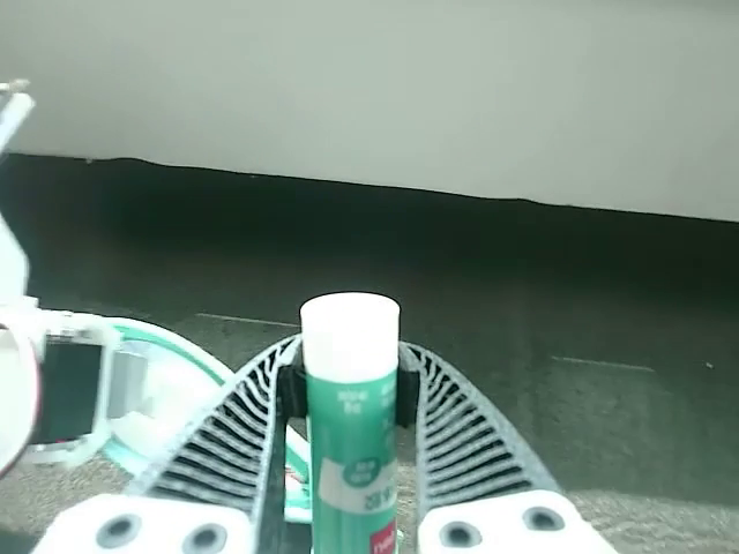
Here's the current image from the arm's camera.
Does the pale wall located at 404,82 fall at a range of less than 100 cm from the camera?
yes
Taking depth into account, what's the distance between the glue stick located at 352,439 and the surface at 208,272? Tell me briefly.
That's roughly 38.9 cm.
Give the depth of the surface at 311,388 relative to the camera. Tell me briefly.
Somewhere near 12.0 cm.
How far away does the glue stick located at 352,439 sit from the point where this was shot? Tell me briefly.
It's roughly 11.8 cm from the lens.
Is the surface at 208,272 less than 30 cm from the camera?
no
